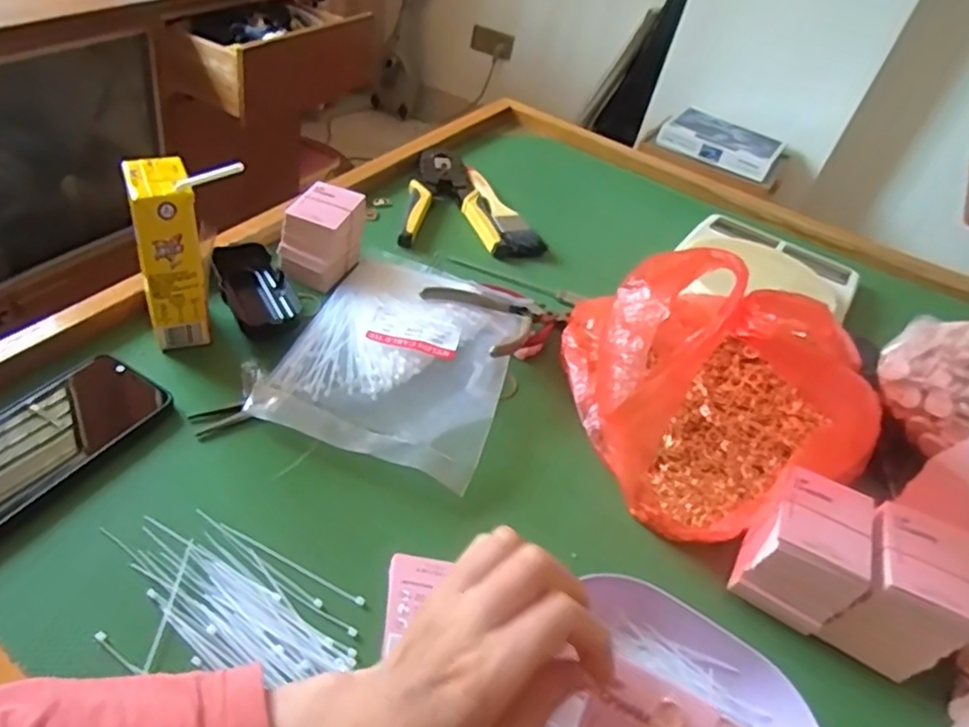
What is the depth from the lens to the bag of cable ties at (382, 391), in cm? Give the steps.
Opposite edges: (253, 383), (476, 467)
Physical size parallel to the image plane ≈ 18.8 cm
Size in pixels = √((476 - 253)² + (467 - 383)²) = 238 px
Focal length ≈ 670 px
Depth = focal length · physical size / size in pixels = 670 · 18.8 / 238 = 52.9 cm
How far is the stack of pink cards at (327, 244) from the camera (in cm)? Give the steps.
Opposite edges: (322, 182), (322, 293)
Physical size parallel to the image plane ≈ 10.0 cm
Size in pixels = 293 - 182 = 111 px
Depth = focal length · physical size / size in pixels = 670 · 10.0 / 111 = 60.4 cm
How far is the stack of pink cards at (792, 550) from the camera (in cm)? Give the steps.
Opposite edges: (851, 488), (775, 618)
Physical size parallel to the image plane ≈ 9.1 cm
Size in pixels = √((851 - 775)² + (618 - 488)²) = 151 px
Depth = focal length · physical size / size in pixels = 670 · 9.1 / 151 = 40.4 cm
